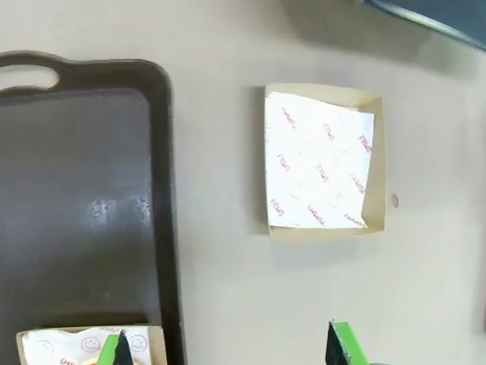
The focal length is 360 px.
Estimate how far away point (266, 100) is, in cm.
33.3
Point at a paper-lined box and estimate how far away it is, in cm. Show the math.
Position in the image: (324, 129)
Edges: (325, 85), (325, 238)
Apparent span = 238 − 85 = 153 px
Real span ≈ 15.5 cm
Distance = focal length × real span / apparent span = 360 × 15.5 / 153 = 36.5 cm
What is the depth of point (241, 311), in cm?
35.3
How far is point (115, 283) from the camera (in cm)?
31.2
